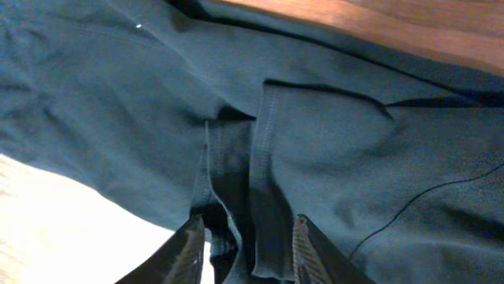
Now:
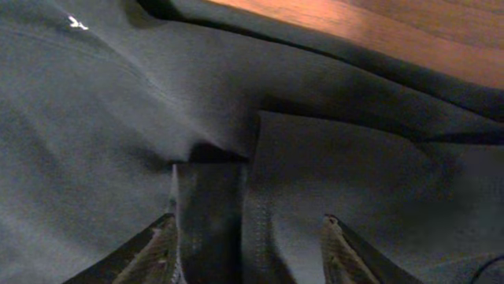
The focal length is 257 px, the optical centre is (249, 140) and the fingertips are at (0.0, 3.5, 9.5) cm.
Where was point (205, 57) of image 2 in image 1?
[224, 48]
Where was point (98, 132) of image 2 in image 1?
[157, 100]
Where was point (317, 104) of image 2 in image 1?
[306, 79]
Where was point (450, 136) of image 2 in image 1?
[406, 101]
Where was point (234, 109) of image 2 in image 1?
[245, 83]
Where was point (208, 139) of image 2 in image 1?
[229, 104]
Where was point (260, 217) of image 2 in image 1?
[263, 157]
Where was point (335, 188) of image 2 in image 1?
[314, 138]
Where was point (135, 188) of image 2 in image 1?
[182, 137]
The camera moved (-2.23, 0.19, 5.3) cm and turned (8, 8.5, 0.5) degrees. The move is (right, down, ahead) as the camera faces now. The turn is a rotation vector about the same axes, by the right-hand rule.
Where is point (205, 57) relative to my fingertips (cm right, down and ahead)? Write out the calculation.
Same point in image 1: (224, 48)
Lens distortion: small
Without the rotation = (224, 48) rotated by (-8, -8.5, -0.5) degrees = (186, 85)
Disparity in y = 85 - 57 = 28 px
Pixels from centre = 85 - 140 = -55 px
Depth = (focal length · move down - pixels from centre · move ahead) / disparity = (257 · 0.19 - (-55) · 5.3) / 28 = (48.83 - (-291.5)) / 28 = 340.33 / 28 = 12.2 cm
Right of the camera = (x - centre x) · depth / focal length = (205 - 249) · 12.2 / 257 = -2.1 cm
Down from the camera = (y - centre y) · depth / focal length = (57 - 140) · 12.2 / 257 = -3.9 cm
From the fingertips = (right, down, depth) - fingertips = (-2.1, -3.9, 12.2) - (0.0, 3.5, 9.5) = (-2.1, -7.4, 2.7) cm
Is that point where the fingertips would close? no
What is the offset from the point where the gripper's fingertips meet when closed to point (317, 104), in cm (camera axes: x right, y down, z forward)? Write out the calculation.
Same point in image 1: (306, 79)
Lens distortion: small
Without the rotation = (306, 79) rotated by (-8, -8.5, -0.5) degrees = (266, 117)
Disparity in x = 266 - 317 = -51 px
Pixels from centre = 266 - 249 = 17 px
Depth = (focal length · move right - pixels from centre · move ahead) / disparity = (257 · (-2.23) - 17 · 5.3) / (-51) = (-573.11 - 90.1) / (-51) = -663.21 / (-51) = 13.0 cm
Right of the camera = (x - centre x) · depth / focal length = (317 - 249) · 13.0 / 257 = 3.4 cm
Down from the camera = (y - centre y) · depth / focal length = (104 - 140) · 13.0 / 257 = -1.8 cm
From the fingertips = (right, down, depth) - fingertips = (3.4, -1.8, 13.0) - (0.0, 3.5, 9.5) = (3.4, -5.3, 3.5) cm
Is that point where the fingertips would close? no
